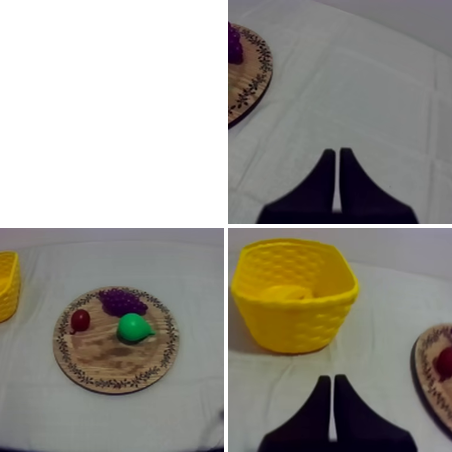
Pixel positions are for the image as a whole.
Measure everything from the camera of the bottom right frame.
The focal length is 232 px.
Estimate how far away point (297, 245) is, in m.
0.460
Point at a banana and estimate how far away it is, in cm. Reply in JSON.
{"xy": [287, 292], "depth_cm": 50.5}
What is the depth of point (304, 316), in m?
0.314
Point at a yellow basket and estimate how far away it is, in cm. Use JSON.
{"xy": [296, 317], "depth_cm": 31.1}
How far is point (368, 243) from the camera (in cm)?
64.5
